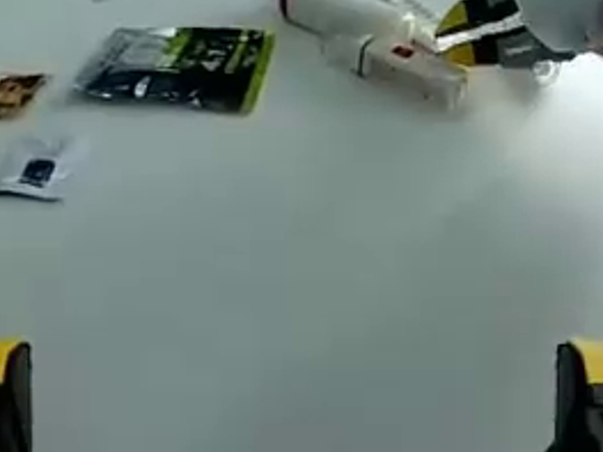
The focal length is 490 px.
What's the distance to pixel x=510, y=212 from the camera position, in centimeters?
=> About 28.3 cm.
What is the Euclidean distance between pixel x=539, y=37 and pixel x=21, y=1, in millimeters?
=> 571 mm
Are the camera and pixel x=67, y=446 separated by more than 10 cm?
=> yep
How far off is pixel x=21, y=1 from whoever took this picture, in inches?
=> I'd estimate 18.9 in.
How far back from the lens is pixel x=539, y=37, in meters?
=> Estimated at 0.251 m.
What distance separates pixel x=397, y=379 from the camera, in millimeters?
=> Its depth is about 217 mm.
